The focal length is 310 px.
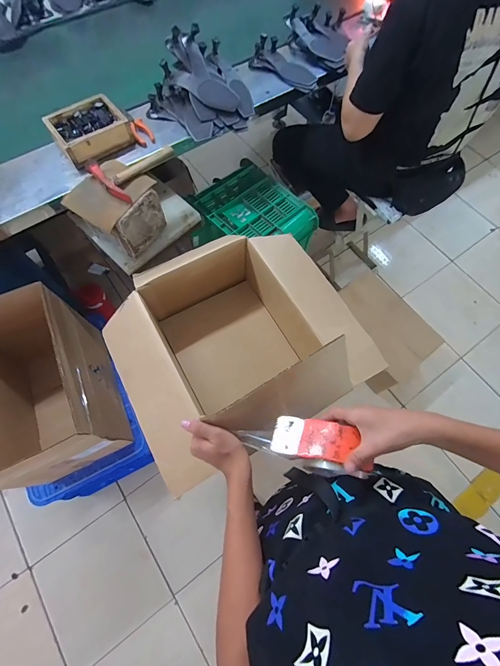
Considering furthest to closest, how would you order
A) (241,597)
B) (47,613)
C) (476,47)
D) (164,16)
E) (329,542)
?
(164,16)
(47,613)
(476,47)
(241,597)
(329,542)

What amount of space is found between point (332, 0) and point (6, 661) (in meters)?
2.92

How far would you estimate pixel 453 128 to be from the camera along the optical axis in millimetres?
792

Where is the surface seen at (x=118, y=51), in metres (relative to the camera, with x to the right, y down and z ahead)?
(-0.521, -1.113, 1.207)

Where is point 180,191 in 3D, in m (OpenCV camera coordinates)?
(-0.346, -0.702, 1.511)

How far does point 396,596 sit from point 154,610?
1246 mm

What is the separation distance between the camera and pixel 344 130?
862 mm

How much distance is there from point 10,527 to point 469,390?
198.6 centimetres

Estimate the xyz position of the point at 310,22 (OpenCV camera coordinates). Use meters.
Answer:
(0.201, -1.033, 1.017)

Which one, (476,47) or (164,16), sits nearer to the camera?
(476,47)

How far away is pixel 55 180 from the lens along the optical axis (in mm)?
817

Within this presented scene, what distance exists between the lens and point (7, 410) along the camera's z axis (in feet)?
3.02

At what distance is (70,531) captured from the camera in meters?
1.24

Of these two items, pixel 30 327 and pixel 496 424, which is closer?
pixel 30 327

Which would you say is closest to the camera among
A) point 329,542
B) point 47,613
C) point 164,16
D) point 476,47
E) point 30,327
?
point 329,542

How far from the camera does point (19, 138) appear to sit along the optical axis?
1.14 m

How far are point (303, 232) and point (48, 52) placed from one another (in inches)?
44.71

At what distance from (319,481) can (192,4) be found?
177.7 cm

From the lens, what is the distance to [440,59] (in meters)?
0.68

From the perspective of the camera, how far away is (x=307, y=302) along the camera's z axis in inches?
27.99

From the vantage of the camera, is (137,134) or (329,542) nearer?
(329,542)

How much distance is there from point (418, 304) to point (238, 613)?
166.0 cm

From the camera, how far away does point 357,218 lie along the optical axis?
1.24 meters
